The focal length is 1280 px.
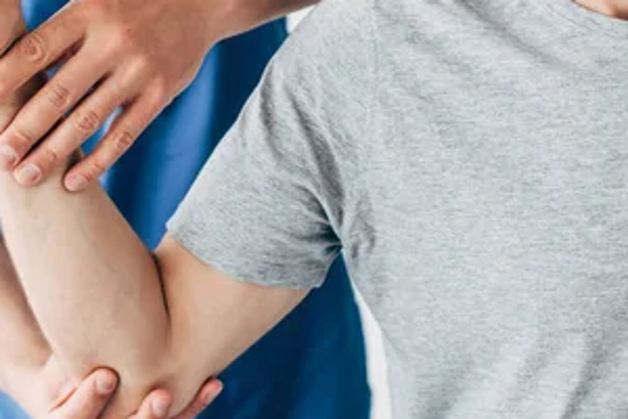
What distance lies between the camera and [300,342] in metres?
1.47

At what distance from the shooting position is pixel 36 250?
1.08m

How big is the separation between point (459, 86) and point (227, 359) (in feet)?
1.07

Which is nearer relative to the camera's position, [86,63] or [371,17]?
[86,63]

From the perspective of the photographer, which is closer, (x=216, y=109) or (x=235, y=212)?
(x=235, y=212)

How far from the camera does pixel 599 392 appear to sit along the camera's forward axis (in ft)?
3.44

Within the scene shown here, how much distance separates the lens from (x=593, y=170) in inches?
40.8

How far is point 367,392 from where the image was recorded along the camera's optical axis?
157 cm

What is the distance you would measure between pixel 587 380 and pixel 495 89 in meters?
0.24

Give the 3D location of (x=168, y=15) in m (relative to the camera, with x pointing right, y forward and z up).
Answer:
(-0.11, 0.98, 0.15)

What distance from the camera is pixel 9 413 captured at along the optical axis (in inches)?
58.3

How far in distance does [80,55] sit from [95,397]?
33 centimetres

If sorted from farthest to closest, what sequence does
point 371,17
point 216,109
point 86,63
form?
point 216,109 → point 371,17 → point 86,63

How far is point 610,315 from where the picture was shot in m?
1.03

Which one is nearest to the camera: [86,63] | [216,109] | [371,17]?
[86,63]

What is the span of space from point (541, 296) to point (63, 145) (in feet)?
1.30

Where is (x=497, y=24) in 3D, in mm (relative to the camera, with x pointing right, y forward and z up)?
(155, 1096, 157)

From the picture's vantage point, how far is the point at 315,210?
111 centimetres

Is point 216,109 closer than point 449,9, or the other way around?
point 449,9

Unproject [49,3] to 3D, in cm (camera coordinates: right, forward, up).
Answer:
(-29, 138, 23)

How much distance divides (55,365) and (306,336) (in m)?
0.36

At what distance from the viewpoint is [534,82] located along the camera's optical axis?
1057 mm

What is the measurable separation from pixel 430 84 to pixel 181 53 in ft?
0.72
